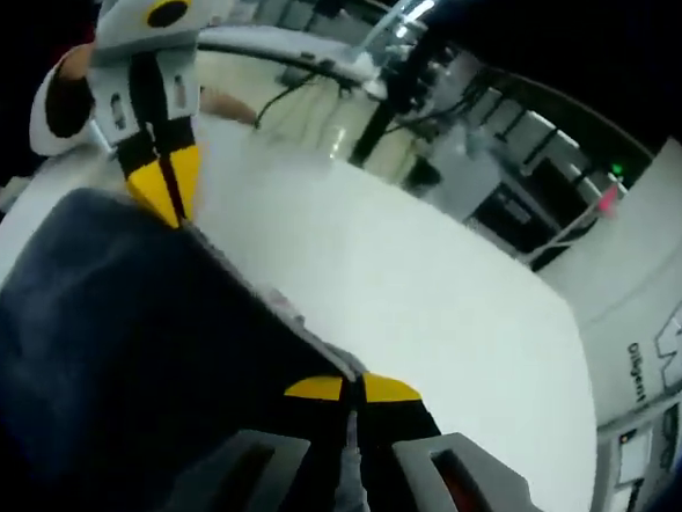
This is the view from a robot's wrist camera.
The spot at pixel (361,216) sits 27.2 centimeters from the camera.
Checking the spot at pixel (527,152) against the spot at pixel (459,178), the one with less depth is the spot at pixel (459,178).
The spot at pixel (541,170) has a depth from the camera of 219.9 centimeters.
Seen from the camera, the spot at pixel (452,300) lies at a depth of 25.5 centimeters.
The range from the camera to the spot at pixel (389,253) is 25.5 centimeters.
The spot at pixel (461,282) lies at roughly 28.5 centimeters from the camera.
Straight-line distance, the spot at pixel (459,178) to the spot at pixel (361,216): 196.5 centimeters.
